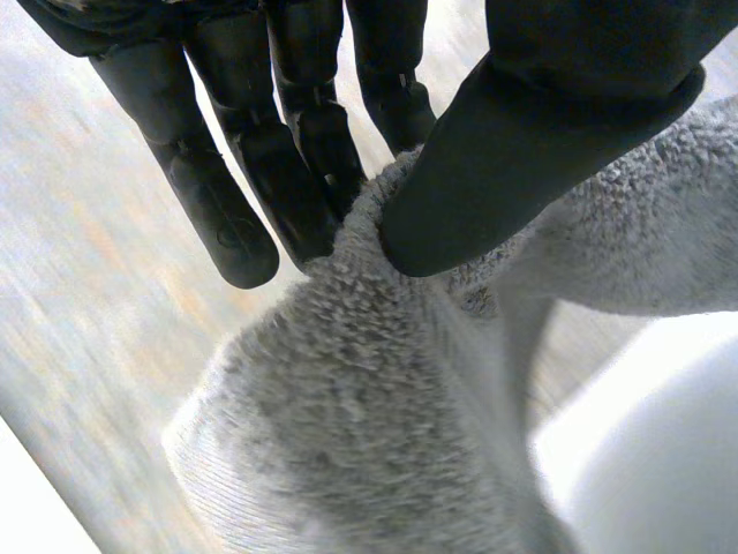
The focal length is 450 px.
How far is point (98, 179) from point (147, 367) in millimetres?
266

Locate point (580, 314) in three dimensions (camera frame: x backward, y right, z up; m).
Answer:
(-0.656, 0.306, -0.049)

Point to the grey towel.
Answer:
[369, 414]

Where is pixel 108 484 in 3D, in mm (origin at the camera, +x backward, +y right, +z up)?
(-569, -331, -258)

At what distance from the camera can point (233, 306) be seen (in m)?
0.61

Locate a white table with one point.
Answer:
[656, 463]

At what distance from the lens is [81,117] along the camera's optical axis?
0.63 meters

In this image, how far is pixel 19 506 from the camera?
0.54m

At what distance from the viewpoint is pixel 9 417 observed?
22.43 inches

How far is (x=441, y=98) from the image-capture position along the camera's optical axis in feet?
2.23

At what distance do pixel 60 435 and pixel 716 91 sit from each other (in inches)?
42.87

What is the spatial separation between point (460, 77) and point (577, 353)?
445 millimetres

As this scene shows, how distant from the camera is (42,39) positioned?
0.64 metres

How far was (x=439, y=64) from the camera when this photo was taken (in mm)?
685

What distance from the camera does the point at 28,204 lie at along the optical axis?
605 millimetres

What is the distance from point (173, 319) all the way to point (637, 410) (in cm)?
58.3
